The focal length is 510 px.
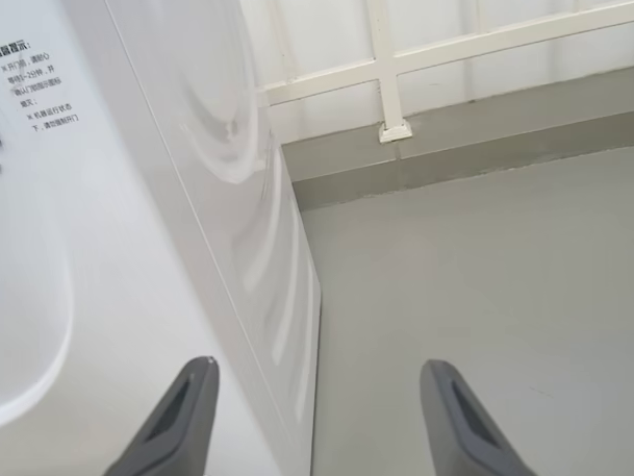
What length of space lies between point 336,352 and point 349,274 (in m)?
0.200

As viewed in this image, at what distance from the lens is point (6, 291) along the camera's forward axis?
373mm

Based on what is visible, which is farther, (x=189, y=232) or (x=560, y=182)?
(x=560, y=182)

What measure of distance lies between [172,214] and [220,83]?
0.196 m

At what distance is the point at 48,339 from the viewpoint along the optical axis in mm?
386

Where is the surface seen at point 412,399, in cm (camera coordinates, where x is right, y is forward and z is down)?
(12.1, 61.6, 20.2)

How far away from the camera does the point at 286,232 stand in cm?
65.8

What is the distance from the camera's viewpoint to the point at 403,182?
108.3cm

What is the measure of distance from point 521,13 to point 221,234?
918mm

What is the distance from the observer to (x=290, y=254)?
2.165 feet

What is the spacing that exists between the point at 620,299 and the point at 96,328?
649 millimetres

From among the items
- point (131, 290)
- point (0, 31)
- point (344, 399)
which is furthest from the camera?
point (344, 399)

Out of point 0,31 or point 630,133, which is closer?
point 0,31

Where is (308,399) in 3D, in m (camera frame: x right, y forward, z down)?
(-0.009, 0.603, 0.198)

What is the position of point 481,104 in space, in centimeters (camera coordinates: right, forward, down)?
(37.6, 119.5, -30.0)

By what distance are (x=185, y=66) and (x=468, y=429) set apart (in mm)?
384

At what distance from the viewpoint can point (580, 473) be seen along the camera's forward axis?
0.481 m

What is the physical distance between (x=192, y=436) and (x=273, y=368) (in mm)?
420

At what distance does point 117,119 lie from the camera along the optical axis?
293mm

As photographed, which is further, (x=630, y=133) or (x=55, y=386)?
(x=630, y=133)

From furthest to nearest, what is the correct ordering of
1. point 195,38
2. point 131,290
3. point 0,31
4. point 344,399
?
point 344,399
point 195,38
point 131,290
point 0,31

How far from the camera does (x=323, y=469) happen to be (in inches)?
21.90

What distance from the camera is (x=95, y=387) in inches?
15.49
